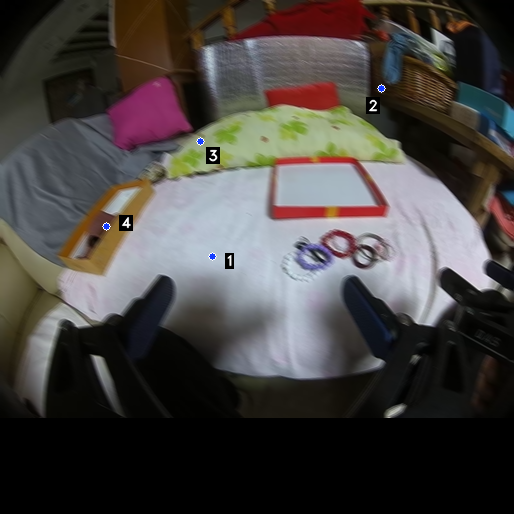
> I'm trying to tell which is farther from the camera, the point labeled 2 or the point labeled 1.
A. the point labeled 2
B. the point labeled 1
A
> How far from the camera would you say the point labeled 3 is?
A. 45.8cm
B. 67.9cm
B
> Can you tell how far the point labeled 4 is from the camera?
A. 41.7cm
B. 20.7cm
A
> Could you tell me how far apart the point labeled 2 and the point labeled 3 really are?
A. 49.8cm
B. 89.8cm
B
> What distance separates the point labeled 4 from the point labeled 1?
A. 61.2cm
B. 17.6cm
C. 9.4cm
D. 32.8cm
D
